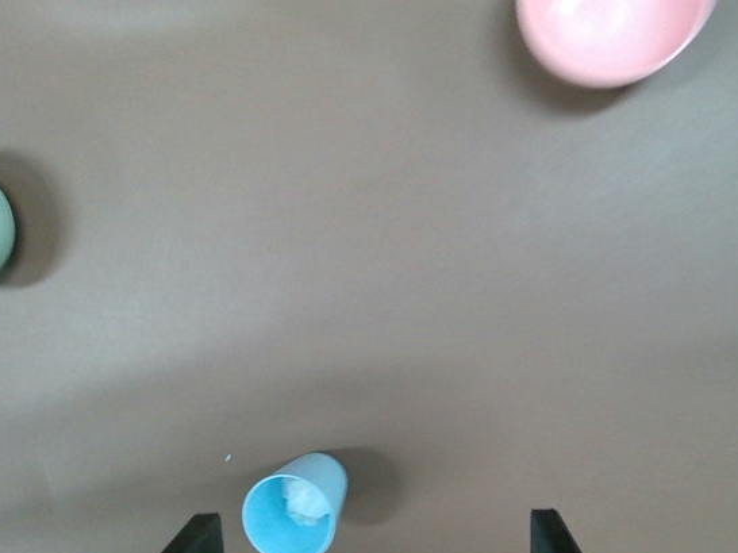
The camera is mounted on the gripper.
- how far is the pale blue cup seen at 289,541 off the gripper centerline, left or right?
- 89 millimeters left
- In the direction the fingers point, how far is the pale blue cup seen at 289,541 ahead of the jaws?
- about 252 millimeters
